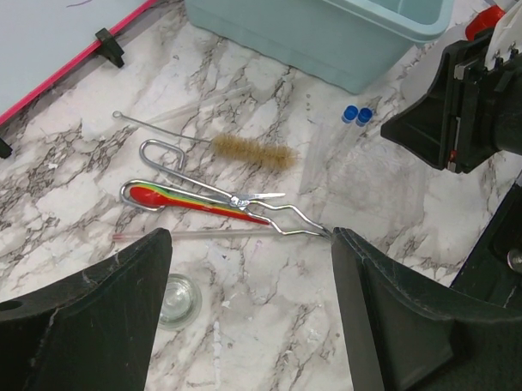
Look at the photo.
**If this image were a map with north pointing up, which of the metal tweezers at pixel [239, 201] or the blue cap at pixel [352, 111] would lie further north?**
the blue cap

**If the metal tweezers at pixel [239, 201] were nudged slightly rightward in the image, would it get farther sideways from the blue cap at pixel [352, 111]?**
no

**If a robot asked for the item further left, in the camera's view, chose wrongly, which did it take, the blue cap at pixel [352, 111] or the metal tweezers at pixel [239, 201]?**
the blue cap

